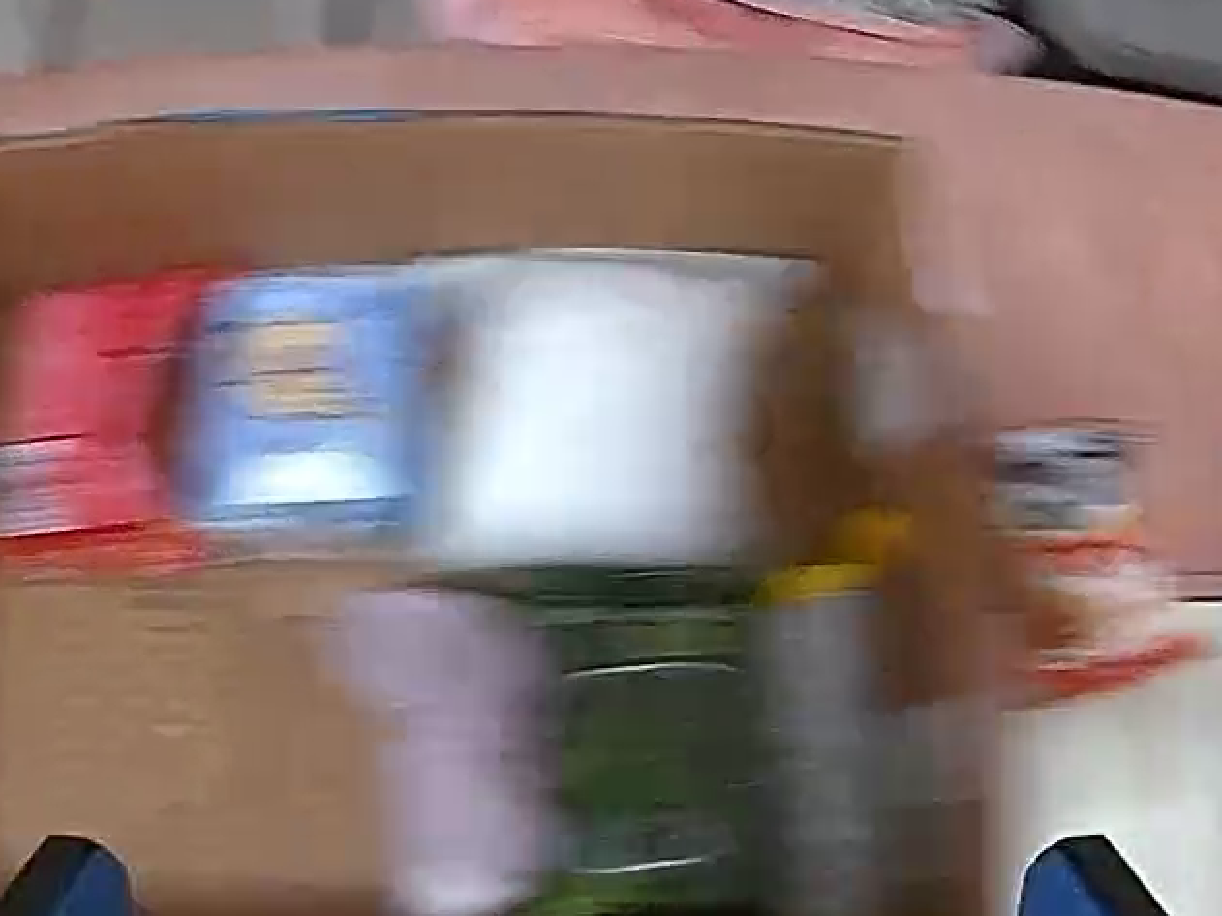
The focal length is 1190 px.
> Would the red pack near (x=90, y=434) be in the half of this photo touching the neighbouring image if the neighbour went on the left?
yes
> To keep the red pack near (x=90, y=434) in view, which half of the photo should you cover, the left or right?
right
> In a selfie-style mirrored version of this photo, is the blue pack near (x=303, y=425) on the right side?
yes
